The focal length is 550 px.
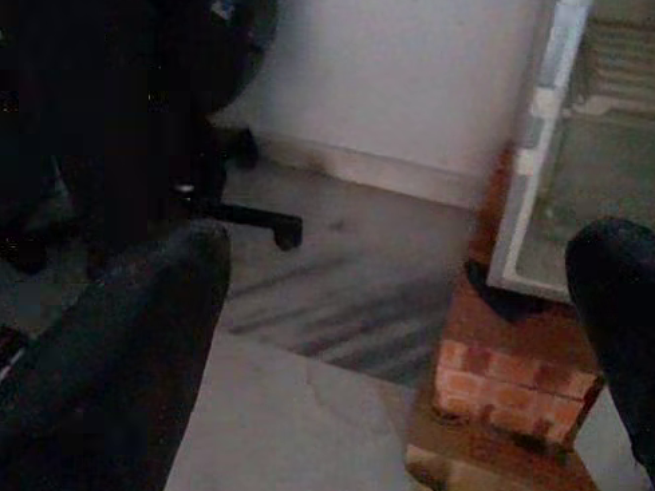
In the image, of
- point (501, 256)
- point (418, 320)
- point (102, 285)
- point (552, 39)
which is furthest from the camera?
point (418, 320)

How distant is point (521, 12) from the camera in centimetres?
88.2

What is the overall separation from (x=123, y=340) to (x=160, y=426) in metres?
0.014

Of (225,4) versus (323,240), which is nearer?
(225,4)

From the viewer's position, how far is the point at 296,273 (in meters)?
1.089

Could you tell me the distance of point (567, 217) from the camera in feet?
2.440

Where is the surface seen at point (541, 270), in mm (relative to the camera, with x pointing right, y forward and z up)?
(291, 726, -35)

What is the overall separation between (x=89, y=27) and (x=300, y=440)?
628 millimetres

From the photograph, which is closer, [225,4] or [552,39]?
[552,39]

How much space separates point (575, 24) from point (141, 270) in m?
0.529

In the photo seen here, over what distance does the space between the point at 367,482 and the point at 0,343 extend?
1.836ft

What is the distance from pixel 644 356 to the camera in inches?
2.88

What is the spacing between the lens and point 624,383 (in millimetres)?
80

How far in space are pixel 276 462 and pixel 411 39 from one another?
2.493 ft

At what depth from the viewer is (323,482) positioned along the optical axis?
79.9cm

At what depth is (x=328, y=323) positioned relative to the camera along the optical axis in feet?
3.273

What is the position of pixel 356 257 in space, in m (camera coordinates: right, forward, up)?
(0.061, 1.115, -0.025)

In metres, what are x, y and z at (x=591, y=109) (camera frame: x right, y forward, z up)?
(0.309, 0.612, 0.160)

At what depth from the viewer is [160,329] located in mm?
73

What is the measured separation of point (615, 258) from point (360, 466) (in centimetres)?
79.5

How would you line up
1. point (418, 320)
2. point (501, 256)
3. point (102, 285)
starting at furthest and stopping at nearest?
point (418, 320) > point (501, 256) > point (102, 285)

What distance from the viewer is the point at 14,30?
1.964ft

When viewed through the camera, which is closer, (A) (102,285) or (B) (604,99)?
(A) (102,285)
